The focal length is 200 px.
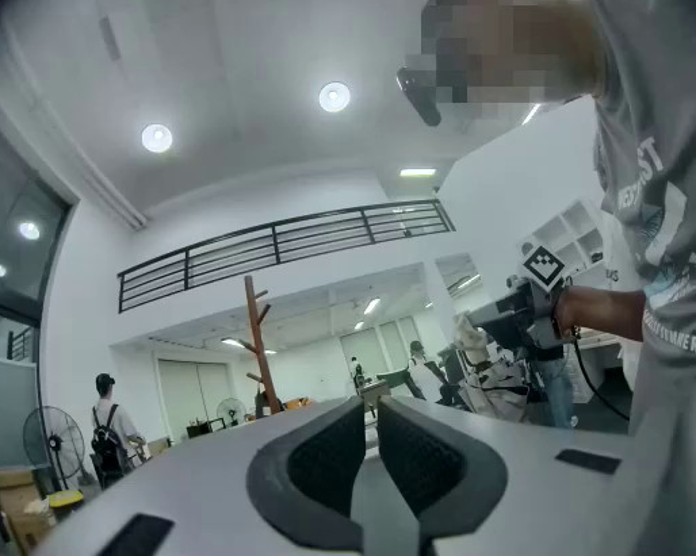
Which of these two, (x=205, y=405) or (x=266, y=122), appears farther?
(x=205, y=405)

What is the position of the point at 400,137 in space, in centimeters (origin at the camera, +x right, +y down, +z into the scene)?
(93.7, -275.9, 351.1)

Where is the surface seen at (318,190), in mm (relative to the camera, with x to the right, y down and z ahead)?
(-548, -1612, 3649)

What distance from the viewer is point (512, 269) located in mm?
2227

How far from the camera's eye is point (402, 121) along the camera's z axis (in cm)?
323.1

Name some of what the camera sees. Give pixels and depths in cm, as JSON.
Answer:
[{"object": "coat rack", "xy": [257, 344], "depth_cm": 66.8}]

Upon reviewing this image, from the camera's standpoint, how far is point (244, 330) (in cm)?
401.4

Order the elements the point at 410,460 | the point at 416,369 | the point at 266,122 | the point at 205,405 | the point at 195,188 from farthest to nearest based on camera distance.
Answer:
the point at 205,405, the point at 195,188, the point at 266,122, the point at 416,369, the point at 410,460

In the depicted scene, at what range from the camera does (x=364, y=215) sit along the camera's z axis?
339.7 cm

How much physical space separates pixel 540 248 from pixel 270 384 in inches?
31.54

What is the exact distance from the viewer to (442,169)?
4.03m

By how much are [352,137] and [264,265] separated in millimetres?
2742

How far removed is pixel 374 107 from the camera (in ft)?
9.70

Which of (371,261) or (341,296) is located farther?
(341,296)

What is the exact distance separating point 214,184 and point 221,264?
1.76 m

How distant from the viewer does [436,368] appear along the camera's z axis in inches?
76.37

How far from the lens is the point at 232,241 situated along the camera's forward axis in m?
3.07

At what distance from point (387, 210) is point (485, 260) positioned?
1.84m
